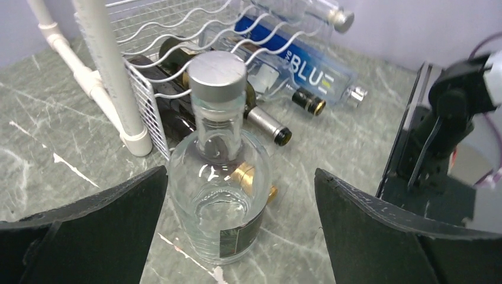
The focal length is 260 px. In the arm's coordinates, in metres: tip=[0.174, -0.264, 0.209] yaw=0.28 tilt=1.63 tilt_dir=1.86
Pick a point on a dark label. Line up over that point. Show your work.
Dark label: pixel (237, 238)
Where the gripper would land: (236, 235)
Offset right in the picture ~ 0.002 m
Offset up in the picture ~ 0.008 m
Picture right, in the arm's axes = (cos(yaw), sin(yaw)) = (cos(0.28), sin(0.28)) = (0.961, 0.276)
Picture up, in the arm's axes = (-sin(yaw), cos(yaw)) = (-0.276, 0.961)
Move = offset right * picture right + offset up * picture up = 0.002 * (0.961, 0.276) + 0.008 * (-0.276, 0.961) = (0.000, 0.008) m
Goal = tip + move = (0.174, -0.264) + (0.000, 0.008) = (0.174, -0.256) m
Distance to move = sqrt(0.000**2 + 0.008**2) = 0.008 m
Lined up to begin with (within 0.02 m)? 0.008 < 0.02, so yes
